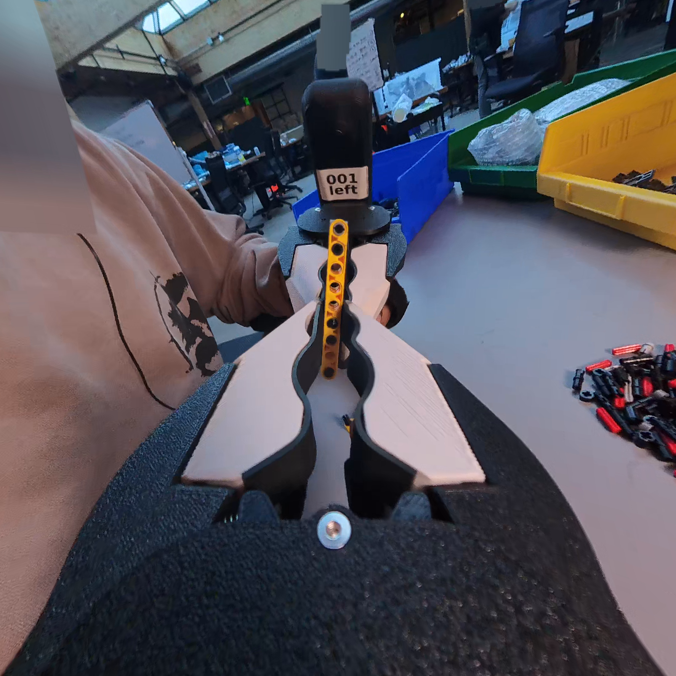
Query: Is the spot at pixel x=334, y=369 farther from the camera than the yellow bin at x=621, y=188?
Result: no
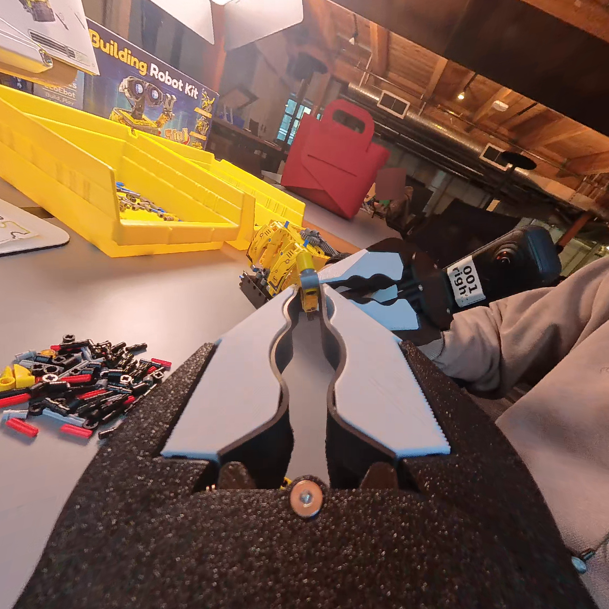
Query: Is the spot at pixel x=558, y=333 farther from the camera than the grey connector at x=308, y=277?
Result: yes
